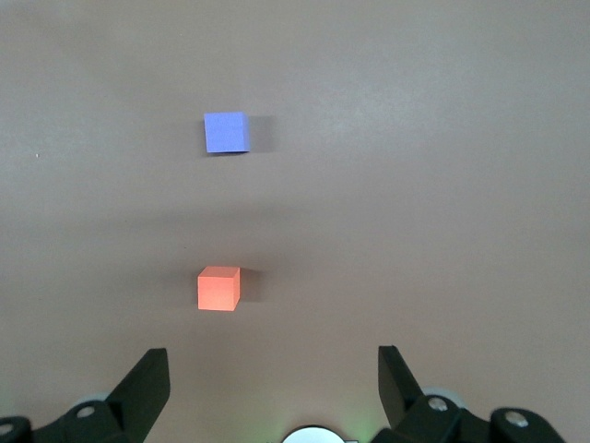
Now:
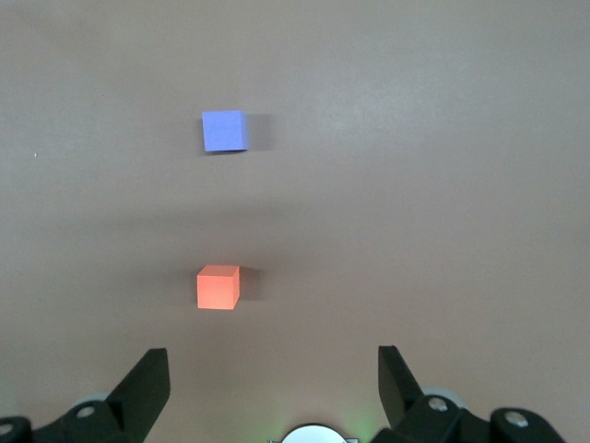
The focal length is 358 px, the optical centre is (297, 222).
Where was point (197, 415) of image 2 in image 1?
[197, 416]
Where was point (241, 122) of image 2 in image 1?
[244, 124]
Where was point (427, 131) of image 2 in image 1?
[428, 134]
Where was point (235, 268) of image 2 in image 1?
[236, 269]
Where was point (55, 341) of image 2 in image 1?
[55, 341]
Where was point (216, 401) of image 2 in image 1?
[216, 401]
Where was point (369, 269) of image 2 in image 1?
[369, 270]
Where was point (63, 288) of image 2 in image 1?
[63, 288]
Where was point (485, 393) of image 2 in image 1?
[484, 395]
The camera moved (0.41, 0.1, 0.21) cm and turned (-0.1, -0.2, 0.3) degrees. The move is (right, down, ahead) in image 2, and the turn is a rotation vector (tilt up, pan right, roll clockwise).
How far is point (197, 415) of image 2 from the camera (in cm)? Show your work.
In image 1: (197, 416)
Lens distortion: small
With the camera's turn undone = (197, 416) rotated by (0.1, 0.2, -0.3) degrees = (199, 416)
Shift in x = 199 - 197 = 2 px, too small to triangulate
Estimated depth ≈ 73.8 cm
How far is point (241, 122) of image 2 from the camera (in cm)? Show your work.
In image 1: (244, 124)
Lens distortion: small
With the camera's turn undone = (244, 124) rotated by (0.1, 0.2, -0.3) degrees = (245, 124)
Shift in x = 245 - 241 = 4 px, too small to triangulate
Estimated depth ≈ 55.2 cm
